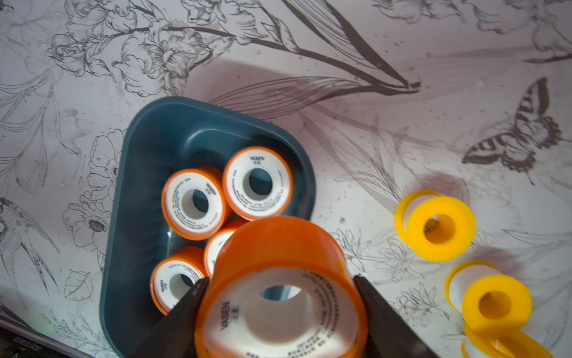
Q: Any idea how wide the orange spool at 195,224 is? (Unit: millimetres) Number only.
A: 61
Q: How far is it from the orange spool at 195,224 over to the tape at 253,205? (Unit: millimetres) Number only.
A: 57
